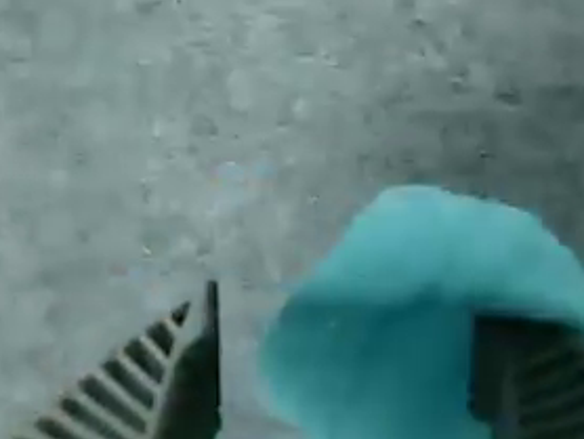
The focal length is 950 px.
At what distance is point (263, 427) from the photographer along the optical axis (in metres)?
0.233

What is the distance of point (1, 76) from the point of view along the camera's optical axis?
0.271m

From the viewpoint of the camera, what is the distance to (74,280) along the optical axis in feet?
0.830

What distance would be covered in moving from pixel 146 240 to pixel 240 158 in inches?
1.30

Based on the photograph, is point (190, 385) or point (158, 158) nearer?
point (190, 385)

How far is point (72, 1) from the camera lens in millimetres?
272

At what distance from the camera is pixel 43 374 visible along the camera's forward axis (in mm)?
248

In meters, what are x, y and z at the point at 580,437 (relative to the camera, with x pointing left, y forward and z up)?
(-0.030, 0.100, -0.022)

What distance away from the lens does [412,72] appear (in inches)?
9.68

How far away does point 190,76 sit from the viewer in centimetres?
25.9

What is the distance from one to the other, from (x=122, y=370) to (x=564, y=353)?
0.172 ft

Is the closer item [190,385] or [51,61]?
[190,385]

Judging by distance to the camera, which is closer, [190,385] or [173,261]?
[190,385]

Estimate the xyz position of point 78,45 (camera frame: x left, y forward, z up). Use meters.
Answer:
(0.061, 0.269, 0.050)

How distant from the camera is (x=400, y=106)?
245 millimetres

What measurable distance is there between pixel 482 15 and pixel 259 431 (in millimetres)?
120

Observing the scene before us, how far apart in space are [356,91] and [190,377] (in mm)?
146

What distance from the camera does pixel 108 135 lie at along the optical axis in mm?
261

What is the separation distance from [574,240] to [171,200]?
103 mm

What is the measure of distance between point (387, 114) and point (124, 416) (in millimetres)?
156

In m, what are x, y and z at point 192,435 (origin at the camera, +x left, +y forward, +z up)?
(0.012, 0.116, -0.026)
